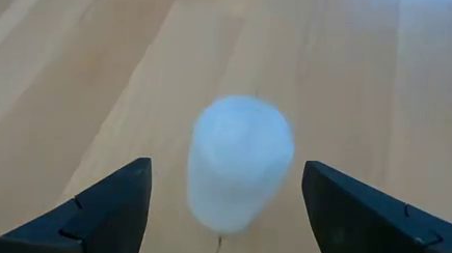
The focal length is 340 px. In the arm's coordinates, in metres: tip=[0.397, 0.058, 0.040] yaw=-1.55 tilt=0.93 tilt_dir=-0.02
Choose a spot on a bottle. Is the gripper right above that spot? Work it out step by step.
Bottle: at (239, 162)
Going straight down, the gripper lands at: (229, 176)
Offset right in the picture ≈ 0.003 m
Offset up in the picture ≈ 0.002 m
Picture right, in the arm's axes = (cos(yaw), sin(yaw)) = (cos(-1.55), sin(-1.55)) = (0.021, -1.000)
Picture up, in the arm's axes = (-sin(yaw), cos(yaw)) = (1.000, 0.021)
Move = offset right × picture right + offset up × picture up = 0.003 × (0.021, -1.000) + 0.002 × (1.000, 0.021) = (0.002, -0.003) m
Target = tip + move = (0.397, 0.058) + (0.002, -0.003) = (0.399, 0.055) m
Length of the move = √(0.002² + (-0.003)²) = 0.004 m
Lined up (within 0.02 m)? 0.004 < 0.02, so yes
